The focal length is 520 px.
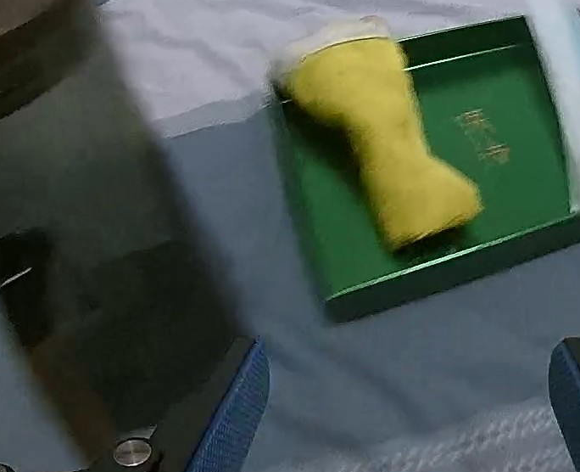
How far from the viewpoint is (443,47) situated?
0.399 metres

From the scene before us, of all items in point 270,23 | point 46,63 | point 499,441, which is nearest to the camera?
point 46,63

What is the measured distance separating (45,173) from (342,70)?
0.824 feet

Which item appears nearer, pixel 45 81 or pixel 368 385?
pixel 45 81

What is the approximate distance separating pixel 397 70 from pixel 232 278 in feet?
0.594

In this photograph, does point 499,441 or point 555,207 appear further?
point 555,207

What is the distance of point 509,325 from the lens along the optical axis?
0.268m

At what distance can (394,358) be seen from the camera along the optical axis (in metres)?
0.271

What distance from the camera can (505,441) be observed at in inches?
9.15

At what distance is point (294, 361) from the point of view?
0.282m

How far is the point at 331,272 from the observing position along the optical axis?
31.0cm

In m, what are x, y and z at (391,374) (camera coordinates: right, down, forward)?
(0.051, 0.073, 0.267)

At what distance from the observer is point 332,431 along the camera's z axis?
25.5 centimetres

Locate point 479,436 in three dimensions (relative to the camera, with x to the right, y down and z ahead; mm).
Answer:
(90, 101, 237)

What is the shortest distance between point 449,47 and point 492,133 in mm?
94

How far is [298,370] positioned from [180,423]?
0.195 meters

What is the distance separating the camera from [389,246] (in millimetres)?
305

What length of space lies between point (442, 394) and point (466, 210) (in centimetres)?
10.8

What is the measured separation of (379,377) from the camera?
0.877 ft

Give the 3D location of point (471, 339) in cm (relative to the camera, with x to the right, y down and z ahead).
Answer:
(9.6, 5.7, 26.9)

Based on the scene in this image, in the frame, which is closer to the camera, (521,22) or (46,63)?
(46,63)

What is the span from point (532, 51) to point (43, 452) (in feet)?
1.556

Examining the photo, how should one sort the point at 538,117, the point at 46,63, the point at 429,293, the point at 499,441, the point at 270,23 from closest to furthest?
1. the point at 46,63
2. the point at 499,441
3. the point at 429,293
4. the point at 538,117
5. the point at 270,23
